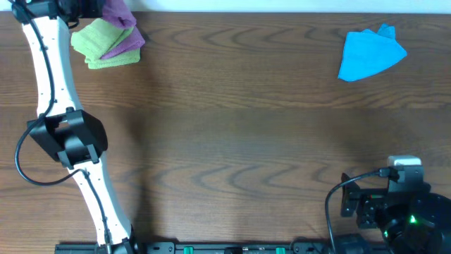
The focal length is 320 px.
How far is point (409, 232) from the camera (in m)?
0.417
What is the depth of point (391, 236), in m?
0.479
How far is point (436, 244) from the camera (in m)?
0.385
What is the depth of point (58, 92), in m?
0.540
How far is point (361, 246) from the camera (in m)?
0.683
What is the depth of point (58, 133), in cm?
59.0
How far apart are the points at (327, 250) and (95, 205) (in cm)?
49.8
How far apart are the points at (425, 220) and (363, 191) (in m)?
0.134
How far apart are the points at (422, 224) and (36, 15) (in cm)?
67.0
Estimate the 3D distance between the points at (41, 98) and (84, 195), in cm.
20.5
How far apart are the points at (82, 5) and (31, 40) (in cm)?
18.8
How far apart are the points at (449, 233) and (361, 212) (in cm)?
15.5
